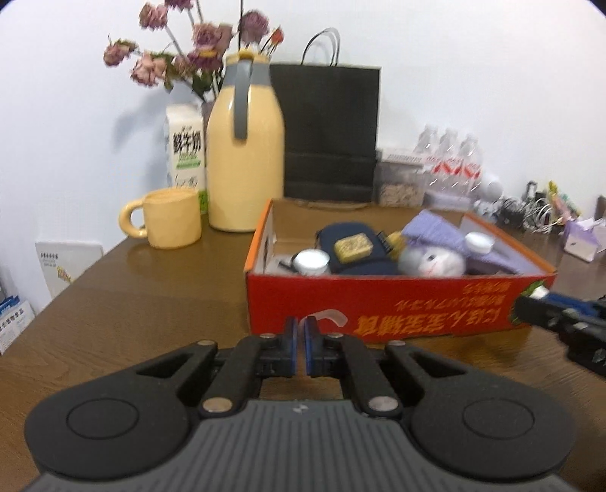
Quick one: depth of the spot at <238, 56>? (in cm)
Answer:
36.0
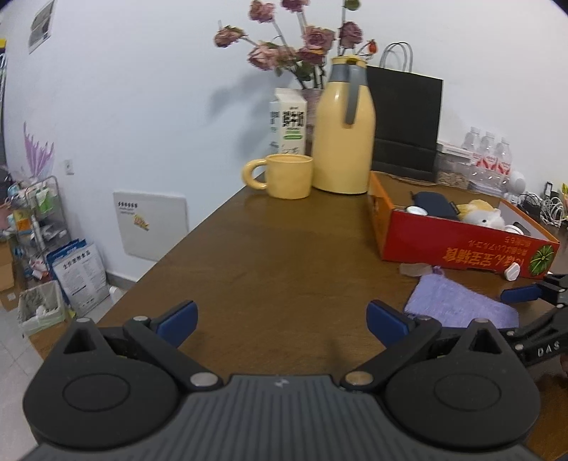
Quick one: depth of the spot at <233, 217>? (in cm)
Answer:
43.1
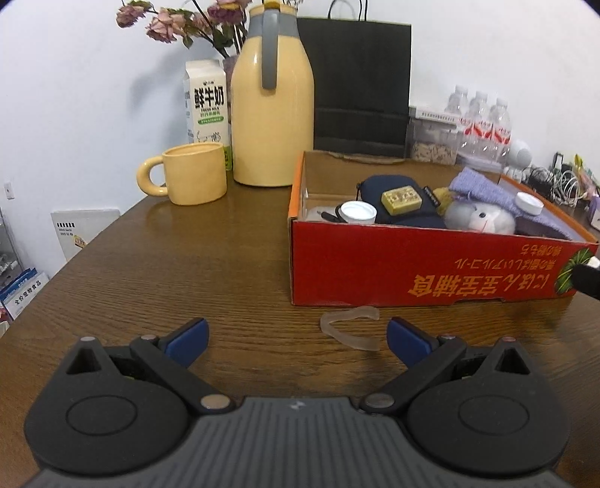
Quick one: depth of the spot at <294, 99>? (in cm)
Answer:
37.8
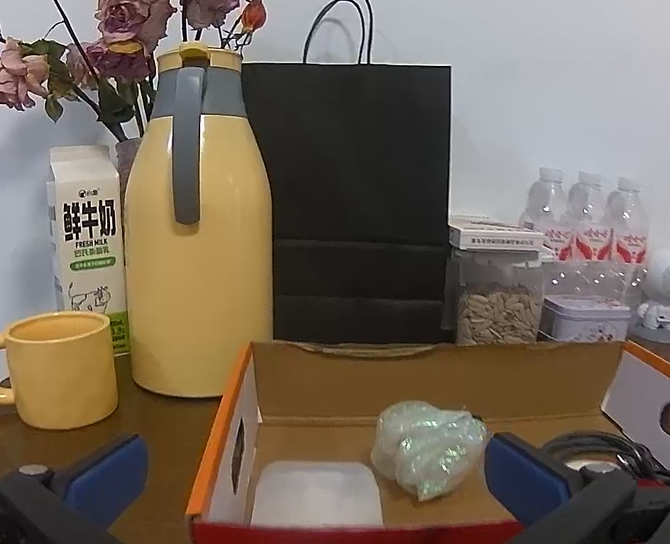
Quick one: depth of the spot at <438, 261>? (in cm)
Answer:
57.6
